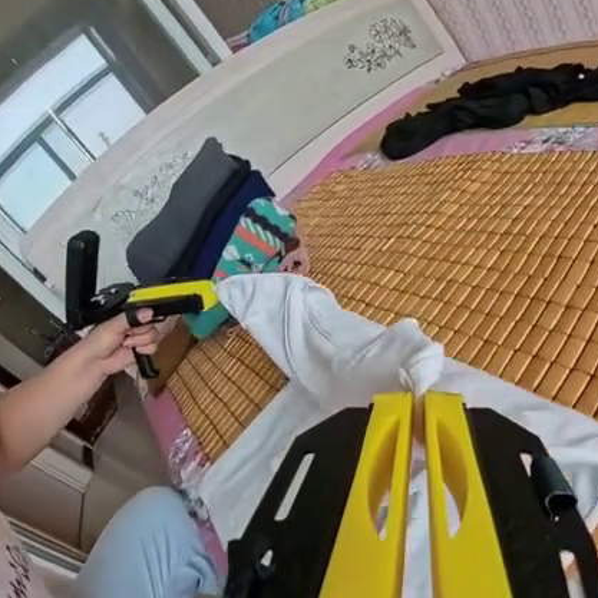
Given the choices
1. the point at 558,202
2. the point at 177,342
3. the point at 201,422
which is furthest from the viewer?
the point at 177,342

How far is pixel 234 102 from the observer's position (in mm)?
1487

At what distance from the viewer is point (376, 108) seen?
1665 millimetres

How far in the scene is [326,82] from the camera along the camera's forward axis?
1585mm

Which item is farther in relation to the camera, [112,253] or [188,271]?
[112,253]

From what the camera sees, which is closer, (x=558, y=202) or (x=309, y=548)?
(x=309, y=548)

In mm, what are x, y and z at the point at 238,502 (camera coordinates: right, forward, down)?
(-102, 555, 293)

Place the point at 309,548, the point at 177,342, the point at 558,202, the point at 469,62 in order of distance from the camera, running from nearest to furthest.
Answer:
the point at 309,548, the point at 558,202, the point at 177,342, the point at 469,62

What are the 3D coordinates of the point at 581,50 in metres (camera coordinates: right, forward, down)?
(0.946, 1.143, -1.004)

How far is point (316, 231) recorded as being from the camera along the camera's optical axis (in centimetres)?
112.9

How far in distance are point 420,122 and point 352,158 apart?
0.345 metres

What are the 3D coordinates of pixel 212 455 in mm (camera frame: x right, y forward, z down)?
(-166, 702, 273)

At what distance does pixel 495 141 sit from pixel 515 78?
286mm

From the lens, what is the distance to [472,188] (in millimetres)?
793

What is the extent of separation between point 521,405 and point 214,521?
487 mm

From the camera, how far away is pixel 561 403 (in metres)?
0.352

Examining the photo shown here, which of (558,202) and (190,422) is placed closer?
(558,202)

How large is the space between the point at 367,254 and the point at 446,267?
22.5cm

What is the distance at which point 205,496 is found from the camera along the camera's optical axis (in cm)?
62.7

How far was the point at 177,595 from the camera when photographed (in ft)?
1.830

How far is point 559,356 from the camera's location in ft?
1.297

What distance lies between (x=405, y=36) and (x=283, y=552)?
2.088 meters

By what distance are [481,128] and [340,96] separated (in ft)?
2.501
